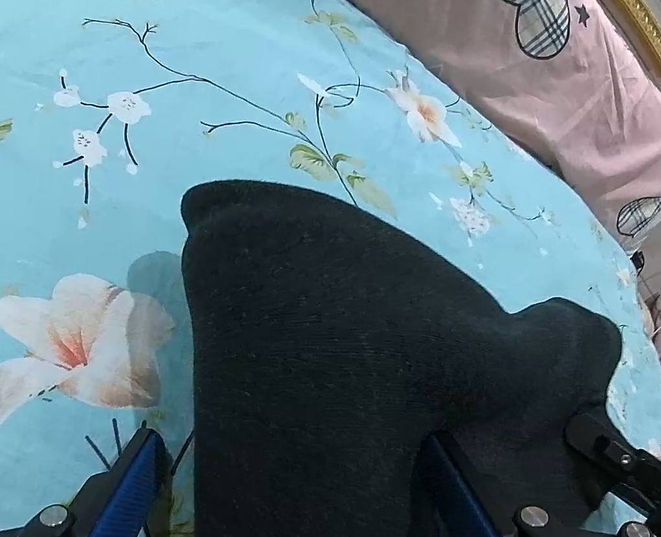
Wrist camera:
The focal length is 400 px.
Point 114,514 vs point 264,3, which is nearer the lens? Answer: point 114,514
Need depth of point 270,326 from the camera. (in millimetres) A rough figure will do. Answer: 103mm
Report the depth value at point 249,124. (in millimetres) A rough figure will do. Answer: 232mm
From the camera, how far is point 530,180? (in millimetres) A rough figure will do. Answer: 522mm
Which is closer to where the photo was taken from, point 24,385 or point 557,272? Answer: point 24,385
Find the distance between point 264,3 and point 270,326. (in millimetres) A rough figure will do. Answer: 395mm
